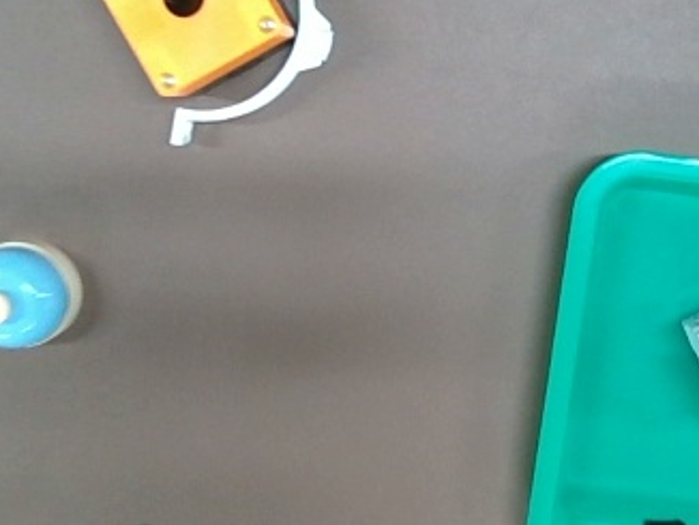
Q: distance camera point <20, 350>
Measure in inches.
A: 21.0 inches.
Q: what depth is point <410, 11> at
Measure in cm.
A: 46.3 centimetres.
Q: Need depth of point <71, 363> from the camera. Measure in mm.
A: 531 millimetres.
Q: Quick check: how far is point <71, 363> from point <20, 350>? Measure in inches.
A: 1.3 inches.
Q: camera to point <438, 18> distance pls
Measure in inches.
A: 18.2 inches.
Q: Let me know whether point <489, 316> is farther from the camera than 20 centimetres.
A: Yes.
